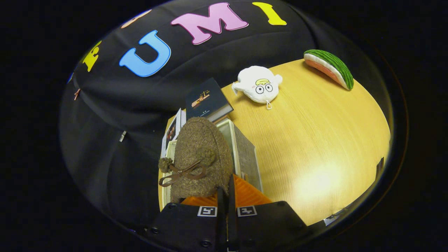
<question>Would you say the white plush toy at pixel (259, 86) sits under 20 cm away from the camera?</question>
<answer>no</answer>
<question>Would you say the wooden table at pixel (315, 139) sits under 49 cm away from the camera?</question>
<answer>yes</answer>
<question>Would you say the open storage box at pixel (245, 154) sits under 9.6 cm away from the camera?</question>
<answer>no</answer>
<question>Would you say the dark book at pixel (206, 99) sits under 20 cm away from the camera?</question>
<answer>no</answer>
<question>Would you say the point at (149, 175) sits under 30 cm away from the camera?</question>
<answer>no</answer>
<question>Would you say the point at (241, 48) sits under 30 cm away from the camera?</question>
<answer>no</answer>
